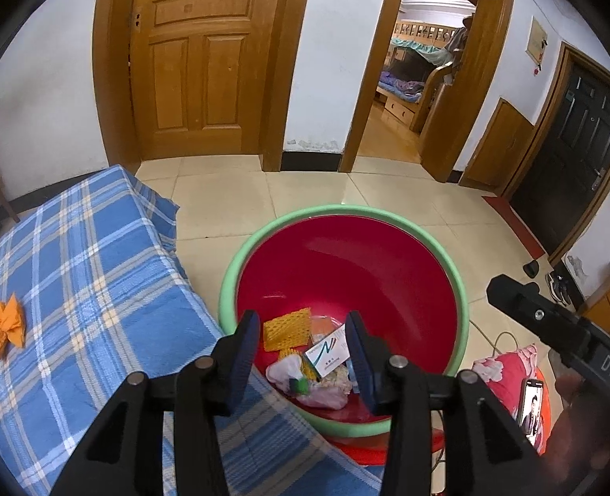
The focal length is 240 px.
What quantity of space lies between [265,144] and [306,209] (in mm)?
1086

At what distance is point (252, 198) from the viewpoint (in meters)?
1.116

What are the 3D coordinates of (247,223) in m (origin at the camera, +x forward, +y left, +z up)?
(1.002, 0.245, 0.102)

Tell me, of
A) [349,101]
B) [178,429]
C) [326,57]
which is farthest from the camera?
[349,101]

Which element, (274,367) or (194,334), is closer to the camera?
(194,334)

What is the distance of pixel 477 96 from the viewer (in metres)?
1.094

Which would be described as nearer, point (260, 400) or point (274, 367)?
point (260, 400)

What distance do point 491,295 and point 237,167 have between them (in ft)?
4.439

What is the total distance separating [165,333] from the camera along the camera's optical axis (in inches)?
5.27

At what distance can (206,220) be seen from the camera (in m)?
0.973

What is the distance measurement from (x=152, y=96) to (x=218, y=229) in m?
0.911

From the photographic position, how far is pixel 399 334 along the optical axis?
0.316 metres

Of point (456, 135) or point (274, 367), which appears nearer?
point (274, 367)

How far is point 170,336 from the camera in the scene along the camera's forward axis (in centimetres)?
13.3

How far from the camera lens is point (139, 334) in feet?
0.419

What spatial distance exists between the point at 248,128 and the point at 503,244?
183.9 centimetres

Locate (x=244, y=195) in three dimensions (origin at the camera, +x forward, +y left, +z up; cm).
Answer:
(111.6, 29.0, 24.9)

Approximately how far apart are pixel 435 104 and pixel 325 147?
1292 mm

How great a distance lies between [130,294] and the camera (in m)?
0.145

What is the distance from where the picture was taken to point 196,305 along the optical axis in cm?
15.4

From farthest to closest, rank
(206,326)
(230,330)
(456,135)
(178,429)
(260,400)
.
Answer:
(456,135), (230,330), (206,326), (260,400), (178,429)

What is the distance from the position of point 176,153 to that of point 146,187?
115.4cm

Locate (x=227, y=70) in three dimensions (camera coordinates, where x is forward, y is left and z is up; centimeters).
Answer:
(97.7, 40.7, 93.5)
